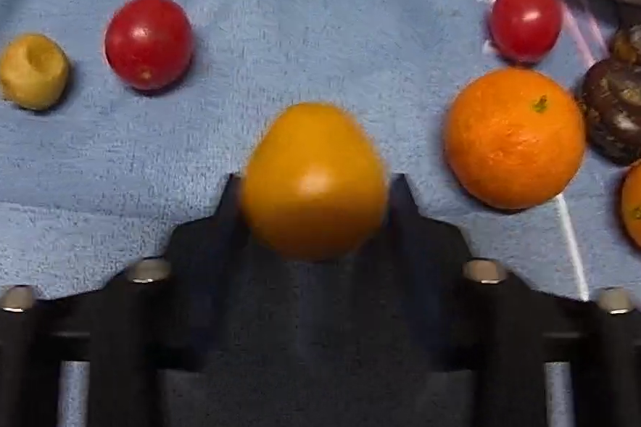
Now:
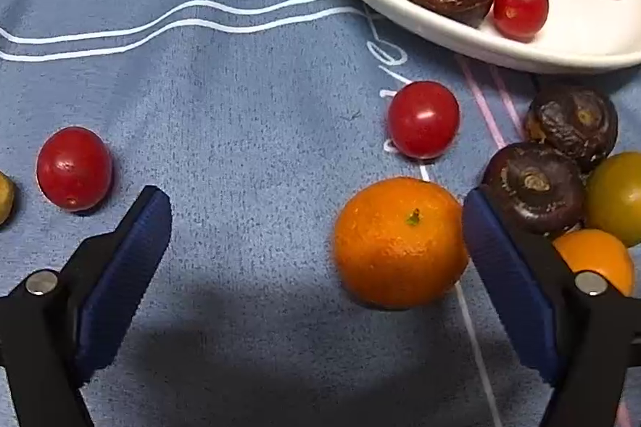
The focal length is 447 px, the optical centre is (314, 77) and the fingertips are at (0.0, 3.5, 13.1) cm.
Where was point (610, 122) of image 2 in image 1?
out of view
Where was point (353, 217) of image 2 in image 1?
[476, 100]
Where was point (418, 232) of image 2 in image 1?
[546, 120]
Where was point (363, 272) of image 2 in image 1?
[487, 160]
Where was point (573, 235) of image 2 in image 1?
out of view
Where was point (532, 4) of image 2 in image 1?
out of view
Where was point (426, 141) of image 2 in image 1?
[532, 41]
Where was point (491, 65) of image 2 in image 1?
out of view
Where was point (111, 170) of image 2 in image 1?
[191, 45]
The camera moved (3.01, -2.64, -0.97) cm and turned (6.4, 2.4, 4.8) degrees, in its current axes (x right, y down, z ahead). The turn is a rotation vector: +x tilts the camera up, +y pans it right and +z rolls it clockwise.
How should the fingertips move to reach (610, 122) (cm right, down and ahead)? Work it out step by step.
In image 1: out of view, so can't triangulate
Depth by eye ≈ 16.2 cm
Right of the camera ≈ 12.8 cm
Down from the camera ≈ 1.9 cm
Offset = (right, down, depth) - fingertips = (12.8, 1.9, 16.2) - (0.0, 3.5, 13.1) = (12.8, -1.6, 3.1) cm
If I closed now, would that point be between the fingertips? no
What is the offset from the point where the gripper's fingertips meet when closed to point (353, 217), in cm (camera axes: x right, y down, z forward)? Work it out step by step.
In image 1: (476, 100)
Lens distortion: small
Without the rotation = (476, 100) rotated by (-6.4, -2.4, -4.8) degrees = (460, 137)
Parallax in x = 460 - 353 = 107 px
Pixels from centre = 460 - 314 = 146 px
Depth = (focal length × move right - pixels from centre × move ahead) / parallax = (447 × 3.01 - 146 × (-0.97)) / 107 = (1345.47 - (-141.62)) / 107 = 1487.09 / 107 = 13.9 cm
Right of the camera = (x - centre x) × depth / focal length = (353 - 314) × 13.9 / 447 = 1.2 cm
Down from the camera = (y - centre y) × depth / focal length = (217 - 77) × 13.9 / 447 = 4.4 cm
Offset = (right, down, depth) - fingertips = (1.2, 4.4, 13.9) - (0.0, 3.5, 13.1) = (1.2, 0.9, 0.8) cm
If I closed now, would that point be between the fingertips? maybe
